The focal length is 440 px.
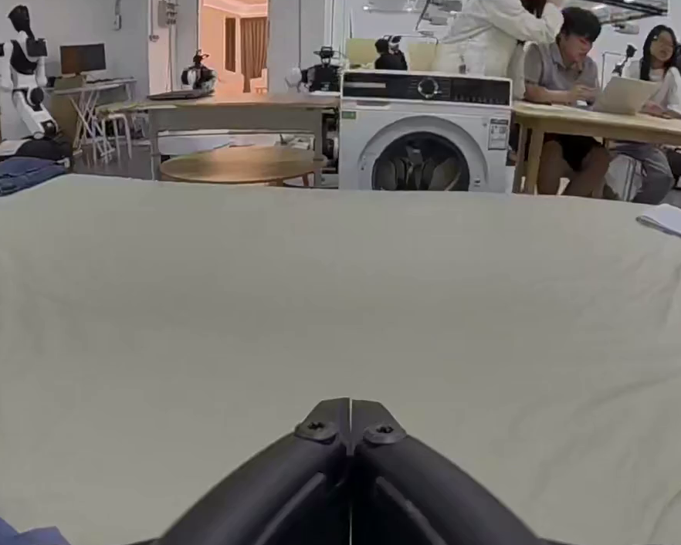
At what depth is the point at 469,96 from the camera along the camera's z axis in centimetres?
132.1

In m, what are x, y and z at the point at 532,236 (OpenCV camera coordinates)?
(0.349, -0.059, 0.750)

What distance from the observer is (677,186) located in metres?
3.324

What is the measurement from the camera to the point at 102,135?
390.5 centimetres

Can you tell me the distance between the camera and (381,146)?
4.719 ft

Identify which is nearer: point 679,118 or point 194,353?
point 194,353

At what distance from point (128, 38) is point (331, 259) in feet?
20.416

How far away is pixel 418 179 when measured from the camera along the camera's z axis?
5.034 ft

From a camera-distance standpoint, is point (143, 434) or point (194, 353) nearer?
point (143, 434)

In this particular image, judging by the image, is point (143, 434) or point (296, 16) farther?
point (296, 16)

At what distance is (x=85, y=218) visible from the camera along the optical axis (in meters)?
0.788

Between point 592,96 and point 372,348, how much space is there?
83.96 inches

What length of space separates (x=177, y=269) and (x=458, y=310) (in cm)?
39.1

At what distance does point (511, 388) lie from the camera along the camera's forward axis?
394mm

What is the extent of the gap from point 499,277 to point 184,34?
6.759 m

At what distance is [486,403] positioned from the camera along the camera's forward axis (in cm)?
37.7

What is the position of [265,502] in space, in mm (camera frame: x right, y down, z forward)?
(-14, 43, 75)

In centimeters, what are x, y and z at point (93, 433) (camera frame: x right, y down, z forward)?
(-20.7, 14.3, 32.4)

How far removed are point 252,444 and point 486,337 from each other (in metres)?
0.277

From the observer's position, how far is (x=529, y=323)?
0.495 meters

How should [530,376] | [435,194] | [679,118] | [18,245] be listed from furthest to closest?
[679,118]
[435,194]
[18,245]
[530,376]

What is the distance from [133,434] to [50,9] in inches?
237.56

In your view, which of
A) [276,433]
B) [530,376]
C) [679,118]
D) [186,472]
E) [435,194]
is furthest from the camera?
[679,118]
